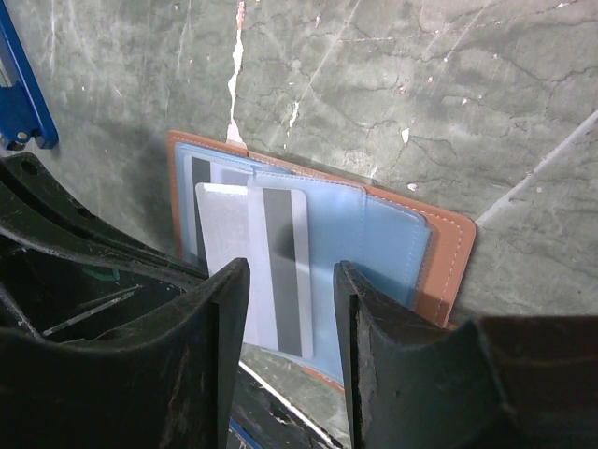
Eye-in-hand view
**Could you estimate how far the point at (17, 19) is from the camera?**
Looking through the camera, the point at (17, 19) is about 28.5cm away.

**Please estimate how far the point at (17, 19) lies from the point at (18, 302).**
The point at (17, 19) and the point at (18, 302) are 25.2cm apart.

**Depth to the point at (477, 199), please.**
The point at (477, 199) has a depth from the camera of 11.5cm.

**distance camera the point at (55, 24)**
The point at (55, 24) lies at roughly 25.0cm from the camera.

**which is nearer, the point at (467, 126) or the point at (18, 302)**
Between the point at (18, 302) and the point at (467, 126), the nearer to the camera turns out to be the point at (467, 126).

